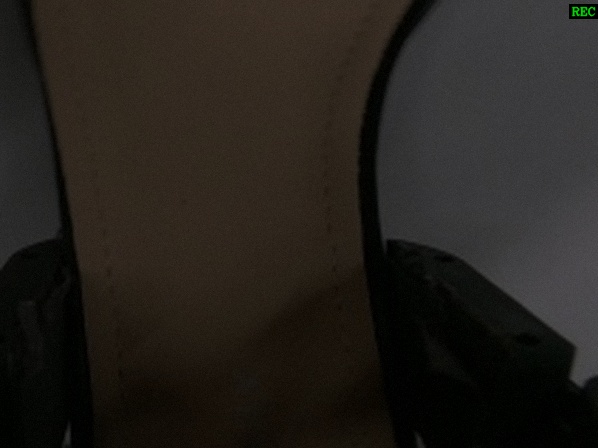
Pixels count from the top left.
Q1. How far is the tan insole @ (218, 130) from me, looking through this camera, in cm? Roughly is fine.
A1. about 9 centimetres

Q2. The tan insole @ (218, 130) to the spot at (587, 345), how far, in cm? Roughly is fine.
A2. about 10 centimetres

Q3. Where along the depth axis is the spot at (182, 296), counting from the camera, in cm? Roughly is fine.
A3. about 9 centimetres

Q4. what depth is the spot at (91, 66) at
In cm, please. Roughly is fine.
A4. about 8 centimetres

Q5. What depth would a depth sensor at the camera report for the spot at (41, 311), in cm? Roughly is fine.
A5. about 7 centimetres

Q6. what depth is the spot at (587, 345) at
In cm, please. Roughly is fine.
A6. about 15 centimetres

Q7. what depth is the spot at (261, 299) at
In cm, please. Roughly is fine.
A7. about 9 centimetres

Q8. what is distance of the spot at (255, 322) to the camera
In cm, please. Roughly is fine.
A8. about 9 centimetres

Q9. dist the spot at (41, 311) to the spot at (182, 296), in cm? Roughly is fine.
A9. about 2 centimetres

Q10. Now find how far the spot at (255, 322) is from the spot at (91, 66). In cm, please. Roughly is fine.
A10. about 4 centimetres

